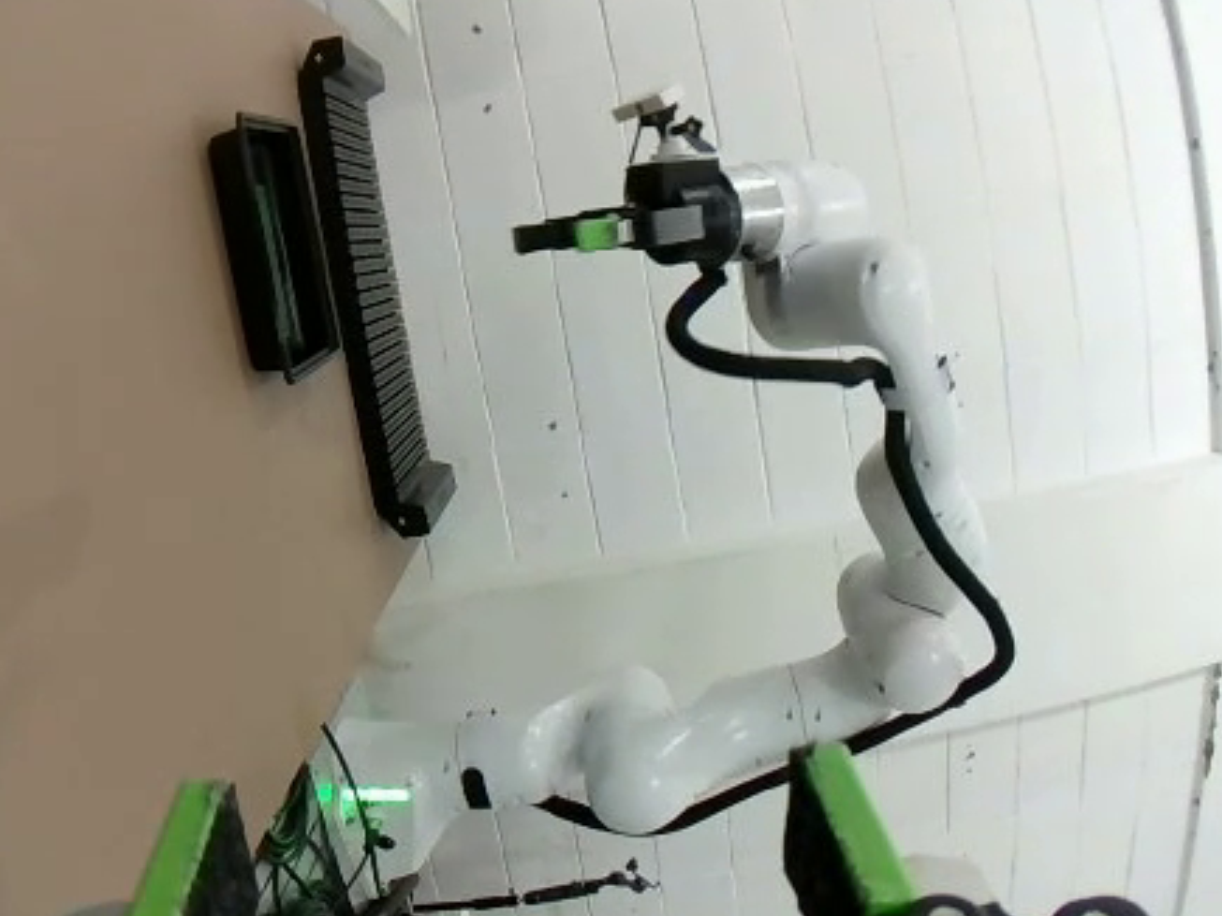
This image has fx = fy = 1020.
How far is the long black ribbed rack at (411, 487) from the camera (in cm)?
97.0
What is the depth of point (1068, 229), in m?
2.002
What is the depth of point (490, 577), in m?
2.251
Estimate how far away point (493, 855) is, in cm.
242.1
